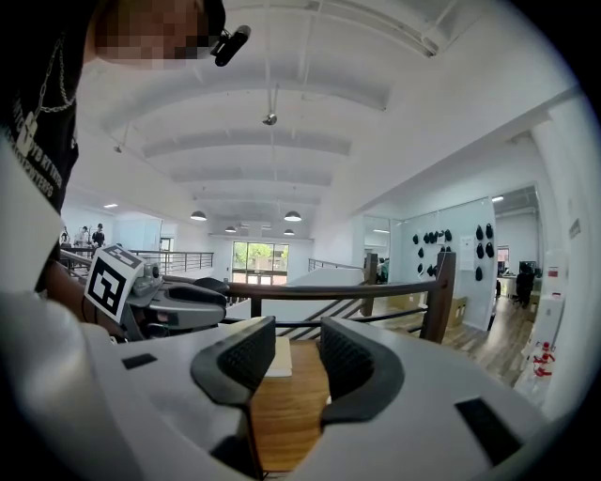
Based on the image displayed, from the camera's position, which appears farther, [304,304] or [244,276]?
[244,276]

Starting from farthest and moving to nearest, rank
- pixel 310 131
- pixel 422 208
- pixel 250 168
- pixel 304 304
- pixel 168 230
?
pixel 168 230 > pixel 250 168 > pixel 422 208 > pixel 310 131 > pixel 304 304

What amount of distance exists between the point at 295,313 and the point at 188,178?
16.948 ft

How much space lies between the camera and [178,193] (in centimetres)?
408.5

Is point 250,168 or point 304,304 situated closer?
point 304,304

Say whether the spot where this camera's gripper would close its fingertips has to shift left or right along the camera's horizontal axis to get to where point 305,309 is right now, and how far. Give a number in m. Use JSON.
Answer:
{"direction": "right", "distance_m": 0.088}

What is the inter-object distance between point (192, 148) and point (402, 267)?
20.679 ft

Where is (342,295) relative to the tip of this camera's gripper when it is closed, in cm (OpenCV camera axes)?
(25.4, 23.2, 69.4)

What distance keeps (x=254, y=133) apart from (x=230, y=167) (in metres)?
1.499

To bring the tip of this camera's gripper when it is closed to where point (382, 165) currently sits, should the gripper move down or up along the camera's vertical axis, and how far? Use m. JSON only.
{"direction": "up", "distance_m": 1.298}

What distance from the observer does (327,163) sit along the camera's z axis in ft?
11.381

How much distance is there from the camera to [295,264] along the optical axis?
18.466ft

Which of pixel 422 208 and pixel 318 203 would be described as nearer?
pixel 422 208

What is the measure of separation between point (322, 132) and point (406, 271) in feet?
13.175

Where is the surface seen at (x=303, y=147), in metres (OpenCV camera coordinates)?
(0.071, -2.210, 2.778)

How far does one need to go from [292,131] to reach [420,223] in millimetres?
3686

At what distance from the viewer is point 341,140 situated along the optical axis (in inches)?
103.17

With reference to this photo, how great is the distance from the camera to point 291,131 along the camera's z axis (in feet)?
8.168

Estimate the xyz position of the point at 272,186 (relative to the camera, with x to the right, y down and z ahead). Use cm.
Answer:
(-92.1, -201.8, 444.1)

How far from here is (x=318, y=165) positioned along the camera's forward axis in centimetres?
356.7

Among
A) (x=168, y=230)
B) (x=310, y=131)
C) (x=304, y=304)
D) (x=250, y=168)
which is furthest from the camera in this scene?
(x=168, y=230)

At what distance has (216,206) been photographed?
5143 mm

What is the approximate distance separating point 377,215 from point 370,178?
161.5 centimetres

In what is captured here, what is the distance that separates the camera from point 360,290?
813mm

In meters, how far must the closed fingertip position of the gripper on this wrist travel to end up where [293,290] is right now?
0.694

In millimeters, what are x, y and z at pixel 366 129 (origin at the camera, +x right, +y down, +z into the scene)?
(1258, -2253, 2101)

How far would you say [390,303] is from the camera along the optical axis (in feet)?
10.942
